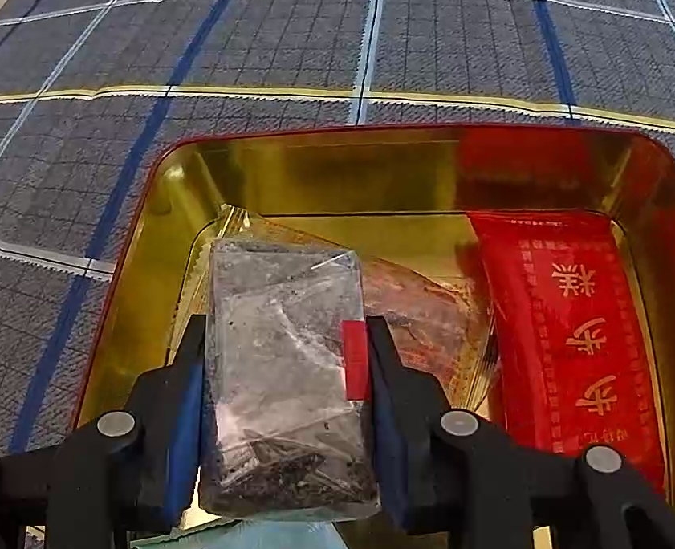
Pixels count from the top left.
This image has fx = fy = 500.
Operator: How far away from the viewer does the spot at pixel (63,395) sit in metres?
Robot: Roughly 0.166 metres.
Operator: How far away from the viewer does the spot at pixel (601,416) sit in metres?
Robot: Roughly 0.134 metres.
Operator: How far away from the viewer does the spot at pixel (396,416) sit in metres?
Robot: Roughly 0.085 metres.
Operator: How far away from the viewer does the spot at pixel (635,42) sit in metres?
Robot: Roughly 0.238 metres.
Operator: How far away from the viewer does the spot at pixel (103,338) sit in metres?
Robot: Roughly 0.124 metres.
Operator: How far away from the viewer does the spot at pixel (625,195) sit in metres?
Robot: Roughly 0.161 metres.
